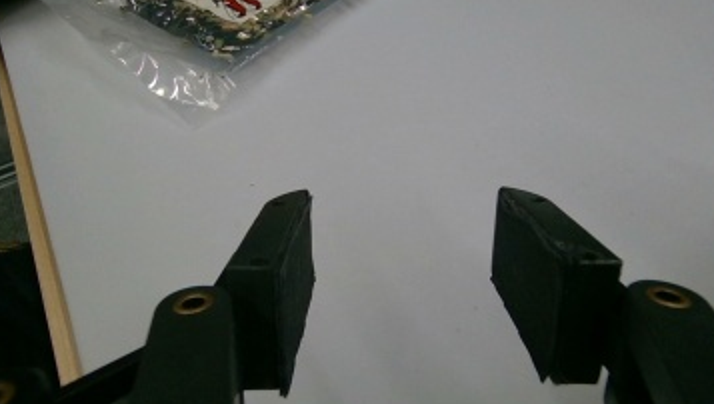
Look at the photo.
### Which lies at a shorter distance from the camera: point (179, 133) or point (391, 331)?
point (391, 331)

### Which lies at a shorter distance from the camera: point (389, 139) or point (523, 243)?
point (523, 243)

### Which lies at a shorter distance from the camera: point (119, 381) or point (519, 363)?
point (119, 381)

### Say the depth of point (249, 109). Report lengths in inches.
about 11.0 in

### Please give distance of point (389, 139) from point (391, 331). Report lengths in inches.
about 4.6 in

